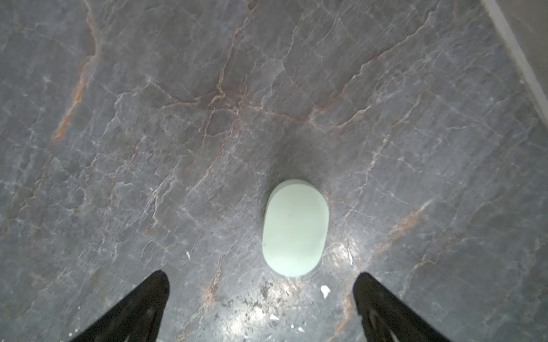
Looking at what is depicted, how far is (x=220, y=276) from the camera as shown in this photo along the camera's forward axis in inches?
6.24

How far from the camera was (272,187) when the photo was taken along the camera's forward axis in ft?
0.481

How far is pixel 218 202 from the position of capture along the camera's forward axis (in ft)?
0.493

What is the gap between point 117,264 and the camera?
16.2 centimetres

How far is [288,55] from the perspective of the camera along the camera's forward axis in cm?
13.3

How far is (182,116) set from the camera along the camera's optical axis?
143 mm

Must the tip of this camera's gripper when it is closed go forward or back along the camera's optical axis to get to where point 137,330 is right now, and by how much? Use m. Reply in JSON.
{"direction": "back", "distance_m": 0.022}

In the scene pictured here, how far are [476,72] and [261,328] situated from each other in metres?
0.238

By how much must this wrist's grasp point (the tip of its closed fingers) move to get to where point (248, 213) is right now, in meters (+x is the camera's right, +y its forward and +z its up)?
(-0.010, 0.056, 0.020)

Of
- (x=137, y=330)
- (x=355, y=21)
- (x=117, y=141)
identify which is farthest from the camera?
(x=117, y=141)

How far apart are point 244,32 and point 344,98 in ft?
0.269

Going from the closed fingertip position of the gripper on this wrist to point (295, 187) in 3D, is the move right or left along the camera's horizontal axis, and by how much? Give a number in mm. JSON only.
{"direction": "right", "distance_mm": 22}

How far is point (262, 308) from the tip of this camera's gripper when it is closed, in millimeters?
87

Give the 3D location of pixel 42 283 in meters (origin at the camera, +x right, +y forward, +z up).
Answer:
(-0.195, 0.169, -0.092)

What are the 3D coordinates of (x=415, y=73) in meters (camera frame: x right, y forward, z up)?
(0.104, 0.130, 0.062)

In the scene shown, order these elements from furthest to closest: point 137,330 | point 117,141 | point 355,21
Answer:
point 117,141, point 355,21, point 137,330

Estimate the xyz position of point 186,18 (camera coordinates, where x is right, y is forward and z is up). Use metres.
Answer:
(-0.053, 0.133, 0.100)

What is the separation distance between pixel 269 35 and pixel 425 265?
0.649ft

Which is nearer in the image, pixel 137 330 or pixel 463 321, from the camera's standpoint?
pixel 137 330

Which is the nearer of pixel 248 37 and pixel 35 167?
pixel 248 37

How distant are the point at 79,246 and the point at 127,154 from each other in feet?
0.289

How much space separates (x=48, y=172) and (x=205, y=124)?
0.440ft

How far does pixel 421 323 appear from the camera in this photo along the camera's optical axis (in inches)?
2.48

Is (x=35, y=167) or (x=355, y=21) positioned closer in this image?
(x=355, y=21)

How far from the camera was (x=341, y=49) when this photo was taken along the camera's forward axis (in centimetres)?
13.0

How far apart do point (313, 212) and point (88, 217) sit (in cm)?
17.9

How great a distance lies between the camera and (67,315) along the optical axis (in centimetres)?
17.2
